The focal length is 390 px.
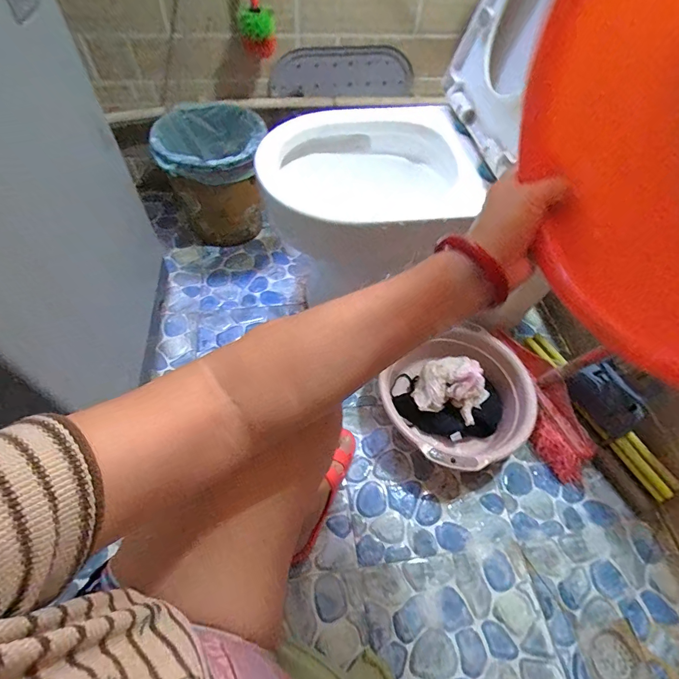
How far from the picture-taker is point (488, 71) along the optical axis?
686 mm

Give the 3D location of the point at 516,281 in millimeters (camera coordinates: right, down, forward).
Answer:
(142, -46, 314)

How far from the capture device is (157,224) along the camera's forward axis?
43.03 inches

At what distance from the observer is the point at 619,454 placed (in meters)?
0.769

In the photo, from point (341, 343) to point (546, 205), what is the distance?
191 millimetres

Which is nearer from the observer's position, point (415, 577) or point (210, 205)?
point (415, 577)

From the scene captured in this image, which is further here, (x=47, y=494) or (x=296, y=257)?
(x=296, y=257)

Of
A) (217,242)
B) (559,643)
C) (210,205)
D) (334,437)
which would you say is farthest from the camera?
(217,242)

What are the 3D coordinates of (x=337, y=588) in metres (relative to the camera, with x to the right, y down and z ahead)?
(-0.004, 0.417, 0.658)

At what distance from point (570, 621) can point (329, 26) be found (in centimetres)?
136.3

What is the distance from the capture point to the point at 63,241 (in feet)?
1.419

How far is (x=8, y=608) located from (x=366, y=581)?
61.1cm

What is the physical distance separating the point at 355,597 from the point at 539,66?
0.741 m

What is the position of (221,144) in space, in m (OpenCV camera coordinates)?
(-0.323, -0.535, 1.078)

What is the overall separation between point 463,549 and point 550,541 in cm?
16.7

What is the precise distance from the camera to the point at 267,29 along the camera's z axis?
0.933 metres

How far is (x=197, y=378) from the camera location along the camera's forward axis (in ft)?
0.877

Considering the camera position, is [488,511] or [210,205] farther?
[210,205]

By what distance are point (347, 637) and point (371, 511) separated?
19.2 centimetres

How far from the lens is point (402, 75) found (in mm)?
1028

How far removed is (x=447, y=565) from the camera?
0.690 meters

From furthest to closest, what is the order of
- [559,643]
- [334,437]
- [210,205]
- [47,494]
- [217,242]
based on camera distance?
[217,242]
[210,205]
[559,643]
[334,437]
[47,494]

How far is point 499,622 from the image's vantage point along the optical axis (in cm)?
64.6
